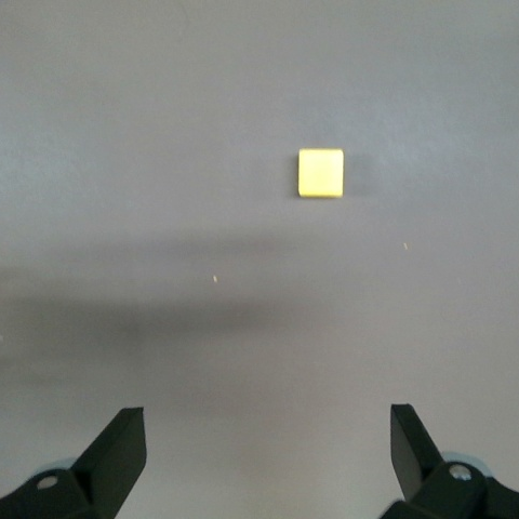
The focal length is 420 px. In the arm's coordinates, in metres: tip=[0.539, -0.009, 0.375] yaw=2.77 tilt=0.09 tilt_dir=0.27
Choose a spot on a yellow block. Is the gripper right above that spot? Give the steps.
Yellow block: at (320, 167)
Where the gripper would land: (304, 258)
Gap right in the picture ≈ 0.021 m
Gap up in the picture ≈ 0.111 m
Picture right, in the arm's axes = (cos(yaw), sin(yaw)) = (cos(2.77), sin(2.77)) = (-0.932, 0.363)
Picture up, in the arm's axes = (-sin(yaw), cos(yaw)) = (-0.363, -0.932)
Move = gap right × picture right + gap up × picture up = 0.021 × (-0.932, 0.363) + 0.111 × (-0.363, -0.932) = (-0.060, -0.096) m
Target = tip + move = (0.539, -0.009) + (-0.060, -0.096) = (0.479, -0.105) m
Distance to move = √((-0.060)² + (-0.096)²) = 0.113 m
Lined up (within 0.02 m)? 0.113 ≥ 0.02, so no
